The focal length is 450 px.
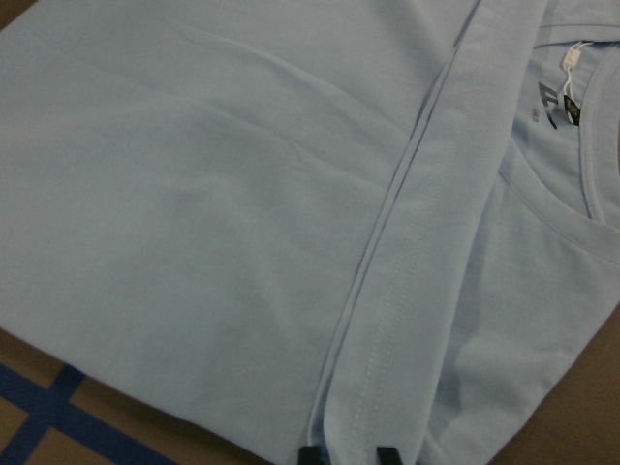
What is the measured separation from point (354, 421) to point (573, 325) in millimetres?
118

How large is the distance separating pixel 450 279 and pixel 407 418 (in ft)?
0.23

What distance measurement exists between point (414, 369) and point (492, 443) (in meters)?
0.04

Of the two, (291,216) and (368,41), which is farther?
(368,41)

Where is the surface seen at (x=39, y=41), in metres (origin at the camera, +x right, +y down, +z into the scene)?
(-0.160, -0.112, 0.262)

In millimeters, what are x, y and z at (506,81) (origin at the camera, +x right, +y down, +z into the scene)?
(122, -94, 281)

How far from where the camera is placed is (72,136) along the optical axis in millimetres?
233

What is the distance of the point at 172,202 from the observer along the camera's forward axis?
22.1cm

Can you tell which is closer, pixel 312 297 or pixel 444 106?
pixel 312 297

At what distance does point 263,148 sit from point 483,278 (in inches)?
5.17

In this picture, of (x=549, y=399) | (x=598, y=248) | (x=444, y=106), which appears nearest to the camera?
(x=549, y=399)

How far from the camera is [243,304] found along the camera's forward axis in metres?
0.20

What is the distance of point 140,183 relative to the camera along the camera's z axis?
0.735 feet

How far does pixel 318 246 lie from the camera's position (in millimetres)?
219

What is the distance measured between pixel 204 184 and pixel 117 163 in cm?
4.6

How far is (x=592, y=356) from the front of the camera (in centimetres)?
20.8

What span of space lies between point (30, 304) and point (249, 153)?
0.12 meters

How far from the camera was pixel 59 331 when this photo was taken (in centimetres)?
18.7

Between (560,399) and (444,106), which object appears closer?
(560,399)

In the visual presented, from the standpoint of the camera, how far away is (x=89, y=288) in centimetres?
19.7

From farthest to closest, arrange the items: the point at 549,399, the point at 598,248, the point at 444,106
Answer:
1. the point at 444,106
2. the point at 598,248
3. the point at 549,399

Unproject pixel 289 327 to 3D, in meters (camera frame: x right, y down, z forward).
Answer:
(-0.010, 0.043, 0.199)

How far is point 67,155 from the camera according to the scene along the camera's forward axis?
0.23 metres
